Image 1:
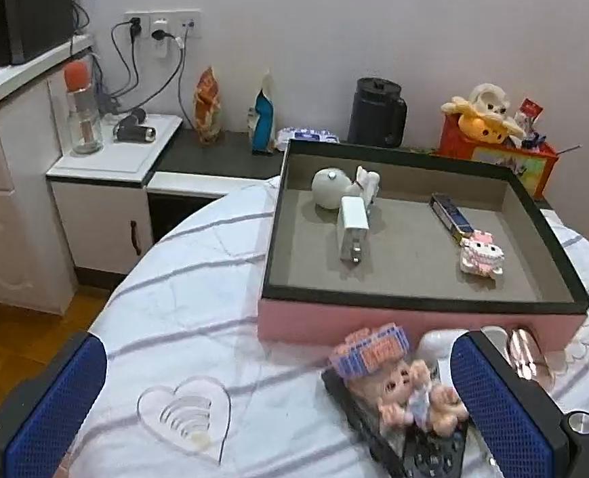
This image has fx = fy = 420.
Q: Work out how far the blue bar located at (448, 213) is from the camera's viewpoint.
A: Roughly 17.6 inches.
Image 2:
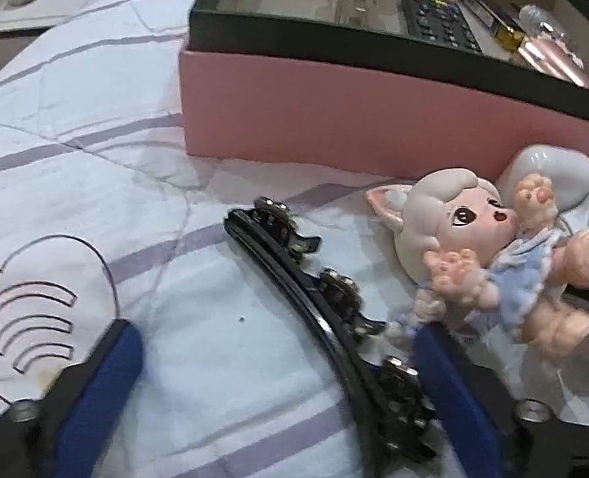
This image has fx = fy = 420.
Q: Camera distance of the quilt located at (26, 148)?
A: Roughly 5.5 inches.
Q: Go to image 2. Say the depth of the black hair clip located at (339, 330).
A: Roughly 4.4 inches.
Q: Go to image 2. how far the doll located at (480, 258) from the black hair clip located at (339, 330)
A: Roughly 1.8 inches.
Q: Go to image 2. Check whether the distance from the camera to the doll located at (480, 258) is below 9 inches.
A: Yep.
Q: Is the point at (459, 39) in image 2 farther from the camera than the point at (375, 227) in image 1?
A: Nope.
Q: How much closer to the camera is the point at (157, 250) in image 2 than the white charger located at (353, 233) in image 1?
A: 9.8 inches.
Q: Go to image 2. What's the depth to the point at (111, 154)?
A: Roughly 5.7 inches.
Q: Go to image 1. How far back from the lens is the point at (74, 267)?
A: Roughly 47.7 inches.
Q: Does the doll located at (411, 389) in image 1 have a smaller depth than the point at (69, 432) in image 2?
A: Nope.
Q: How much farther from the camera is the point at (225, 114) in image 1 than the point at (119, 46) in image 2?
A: 42.9 inches.
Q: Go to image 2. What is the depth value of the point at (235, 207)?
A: Roughly 5.5 inches.
